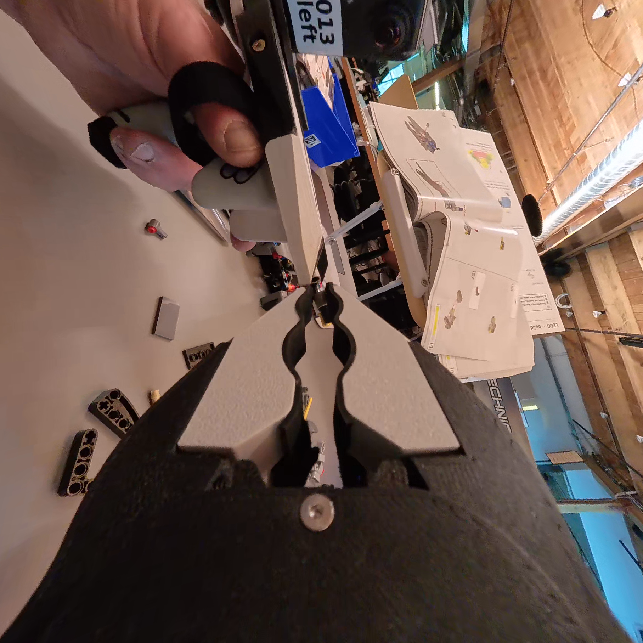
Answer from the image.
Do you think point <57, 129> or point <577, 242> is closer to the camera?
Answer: point <57, 129>
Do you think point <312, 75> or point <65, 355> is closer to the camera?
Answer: point <65, 355>
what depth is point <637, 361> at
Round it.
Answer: ~4.3 m
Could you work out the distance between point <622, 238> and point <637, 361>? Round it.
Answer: ~1.8 m
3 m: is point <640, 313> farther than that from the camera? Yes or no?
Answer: yes
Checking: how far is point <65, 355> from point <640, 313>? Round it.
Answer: ~6.1 m
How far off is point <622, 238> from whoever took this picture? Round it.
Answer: ~4.1 m
